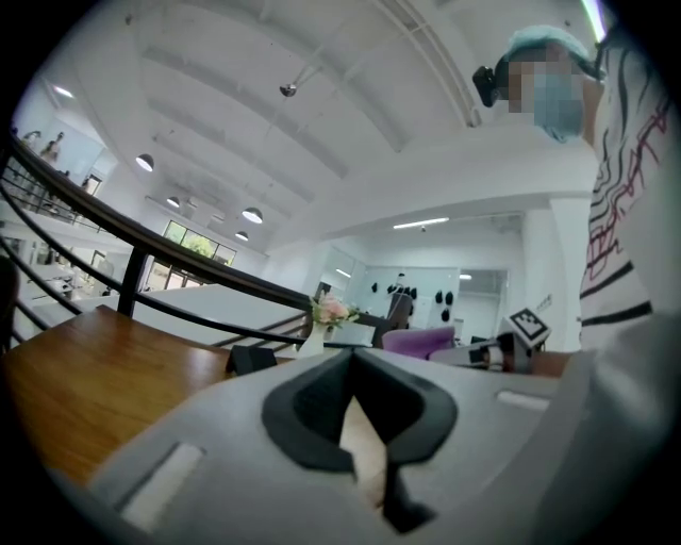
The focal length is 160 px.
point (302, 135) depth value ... 281 centimetres
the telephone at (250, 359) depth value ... 45 centimetres
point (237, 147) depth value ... 296 centimetres
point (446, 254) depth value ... 362 centimetres
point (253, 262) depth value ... 555 centimetres
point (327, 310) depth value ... 69 centimetres
